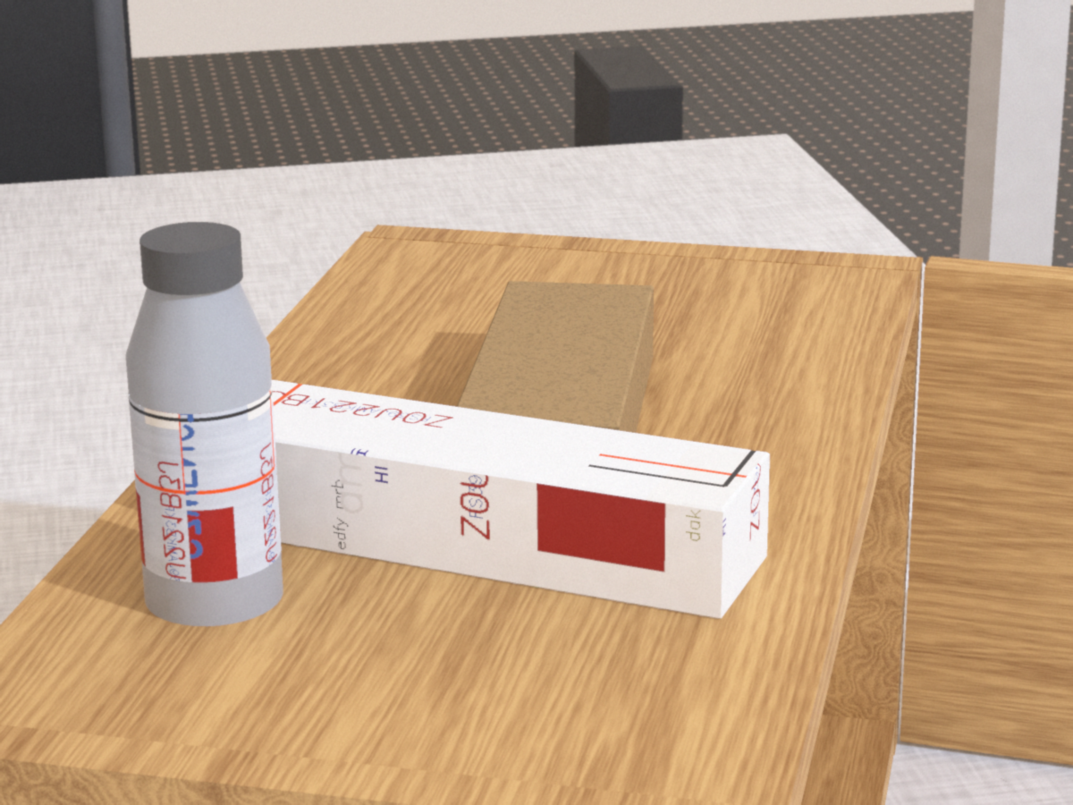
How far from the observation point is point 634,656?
729mm

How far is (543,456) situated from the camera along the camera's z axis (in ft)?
2.542

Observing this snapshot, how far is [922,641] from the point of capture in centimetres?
112.6

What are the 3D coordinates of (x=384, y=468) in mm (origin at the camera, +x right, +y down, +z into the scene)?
(-48, 21, 778)

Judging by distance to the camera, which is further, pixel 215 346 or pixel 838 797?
pixel 838 797

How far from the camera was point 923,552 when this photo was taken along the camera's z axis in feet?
3.640

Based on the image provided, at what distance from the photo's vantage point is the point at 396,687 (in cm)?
71.3

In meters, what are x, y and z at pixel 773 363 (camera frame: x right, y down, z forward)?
(0.092, -0.015, 0.952)

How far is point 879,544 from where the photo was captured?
1104 millimetres

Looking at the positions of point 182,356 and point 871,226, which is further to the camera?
point 871,226

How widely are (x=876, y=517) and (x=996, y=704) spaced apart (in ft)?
0.359

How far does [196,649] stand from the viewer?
73.6 cm

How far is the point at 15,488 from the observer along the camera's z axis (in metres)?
1.437

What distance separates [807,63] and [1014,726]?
160.47 inches

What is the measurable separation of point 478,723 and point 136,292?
3.652ft

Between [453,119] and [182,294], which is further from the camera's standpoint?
[453,119]

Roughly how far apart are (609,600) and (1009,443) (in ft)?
1.208

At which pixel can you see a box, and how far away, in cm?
[520,498], 76.2 cm
